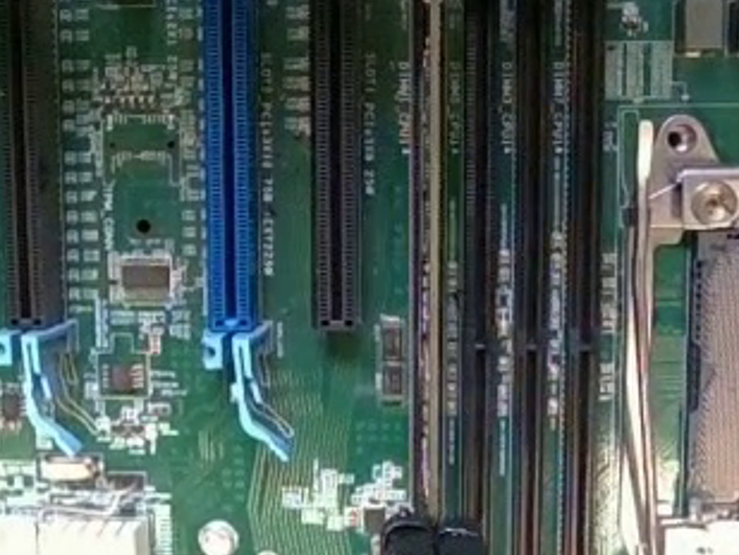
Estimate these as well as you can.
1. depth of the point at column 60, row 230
191 millimetres.
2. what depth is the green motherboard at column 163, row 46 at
187 millimetres.
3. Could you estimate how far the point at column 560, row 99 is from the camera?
185 millimetres.
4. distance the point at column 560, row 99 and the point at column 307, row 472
91 millimetres.
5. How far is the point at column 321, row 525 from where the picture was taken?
196 millimetres.
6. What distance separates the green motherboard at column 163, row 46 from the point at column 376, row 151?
48 millimetres.
